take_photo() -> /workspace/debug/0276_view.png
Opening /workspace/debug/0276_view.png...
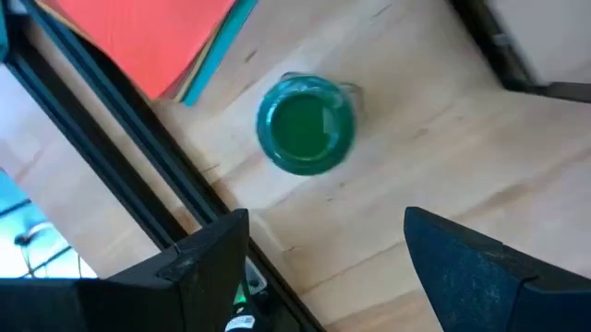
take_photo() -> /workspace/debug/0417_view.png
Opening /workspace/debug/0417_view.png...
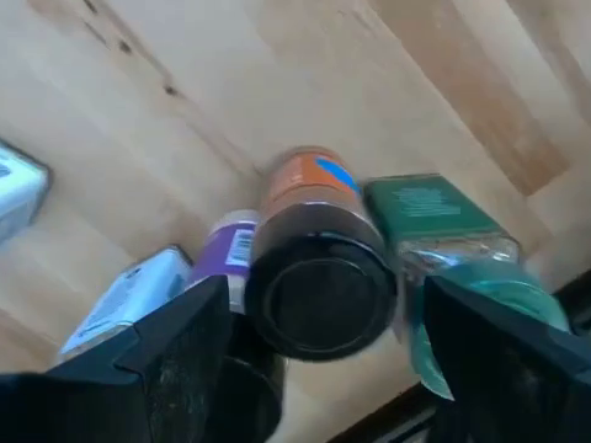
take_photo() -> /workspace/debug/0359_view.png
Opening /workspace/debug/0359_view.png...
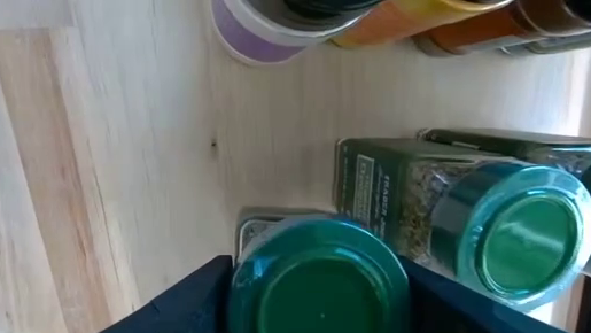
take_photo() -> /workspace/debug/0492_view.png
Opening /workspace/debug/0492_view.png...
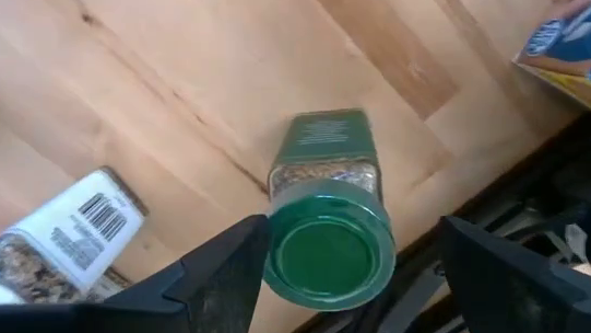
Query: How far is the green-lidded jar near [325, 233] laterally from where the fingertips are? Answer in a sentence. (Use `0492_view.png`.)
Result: It's 9 mm left.
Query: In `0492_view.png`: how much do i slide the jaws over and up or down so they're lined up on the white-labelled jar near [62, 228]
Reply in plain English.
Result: Needs 131 mm left and 28 mm down to point at the white-labelled jar near [62, 228].
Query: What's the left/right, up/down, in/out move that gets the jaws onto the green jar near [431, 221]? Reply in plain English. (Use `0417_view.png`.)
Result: 41 mm right, 4 mm up and 43 mm forward from the fingertips.
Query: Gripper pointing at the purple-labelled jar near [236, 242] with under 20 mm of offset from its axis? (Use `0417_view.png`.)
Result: No.
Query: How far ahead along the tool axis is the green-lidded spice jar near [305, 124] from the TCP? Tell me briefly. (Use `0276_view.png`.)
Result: About 30 mm along the axis.
